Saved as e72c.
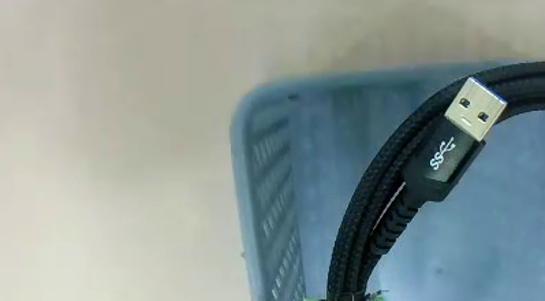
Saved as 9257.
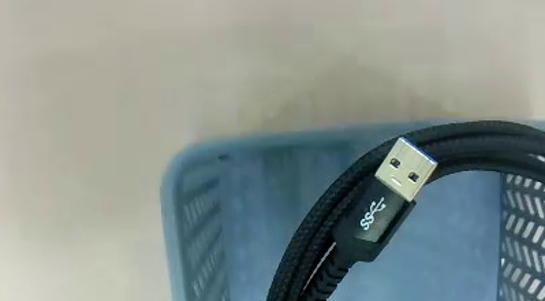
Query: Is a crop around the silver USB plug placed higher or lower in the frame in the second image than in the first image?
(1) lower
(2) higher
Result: 1
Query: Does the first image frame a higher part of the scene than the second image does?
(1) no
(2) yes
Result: 1
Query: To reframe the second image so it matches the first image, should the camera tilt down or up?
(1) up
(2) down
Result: 2
